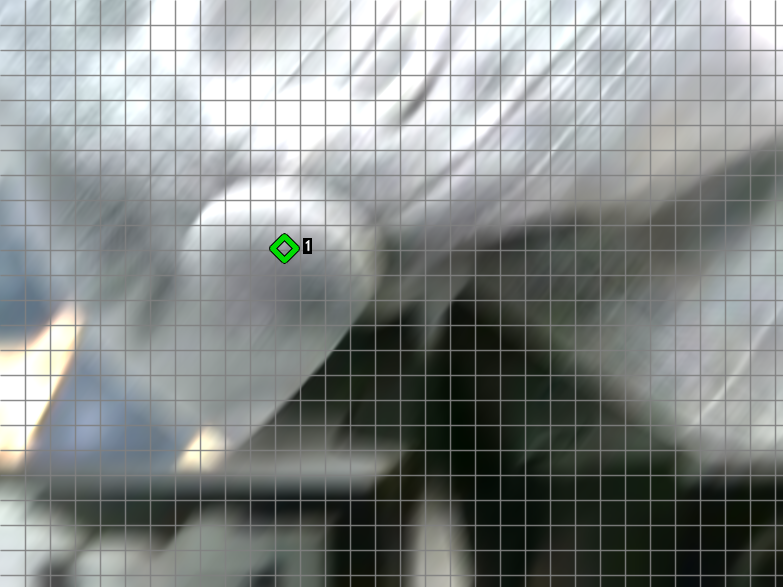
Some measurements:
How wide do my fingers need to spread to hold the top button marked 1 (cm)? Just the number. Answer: 2.3
